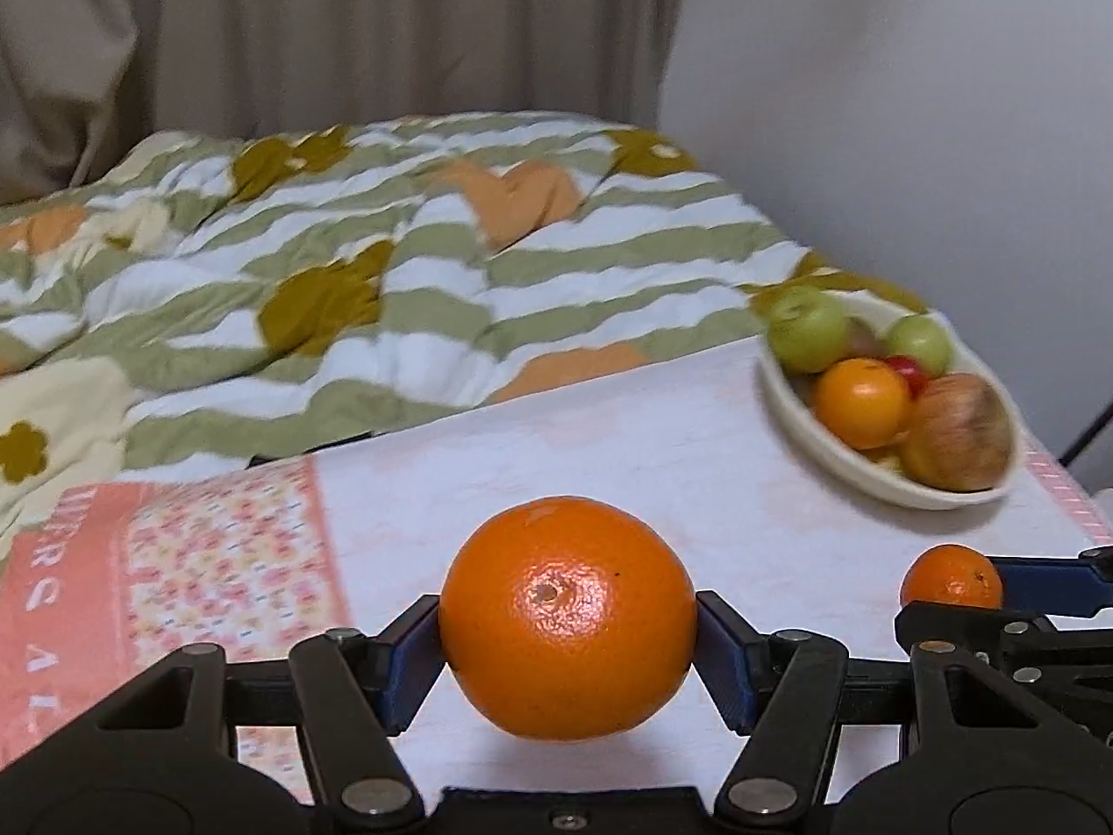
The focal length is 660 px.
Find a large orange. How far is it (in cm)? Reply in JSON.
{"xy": [569, 617], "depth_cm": 12.1}
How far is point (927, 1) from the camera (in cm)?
67.3
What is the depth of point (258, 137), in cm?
113.2
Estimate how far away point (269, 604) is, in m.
0.27
